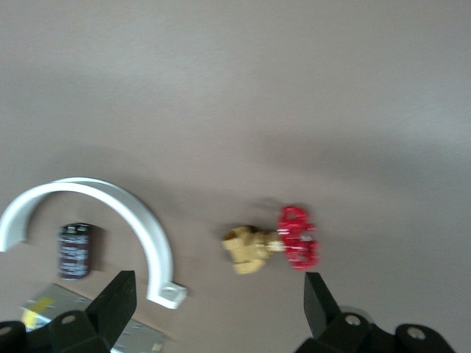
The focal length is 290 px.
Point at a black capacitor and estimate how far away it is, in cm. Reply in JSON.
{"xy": [76, 251], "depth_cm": 25.5}
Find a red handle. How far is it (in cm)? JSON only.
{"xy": [298, 240], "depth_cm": 21.3}
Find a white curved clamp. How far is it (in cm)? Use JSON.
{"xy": [140, 222], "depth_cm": 24.3}
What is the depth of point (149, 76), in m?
0.234
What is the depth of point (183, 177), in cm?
25.2
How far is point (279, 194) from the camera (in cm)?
24.4
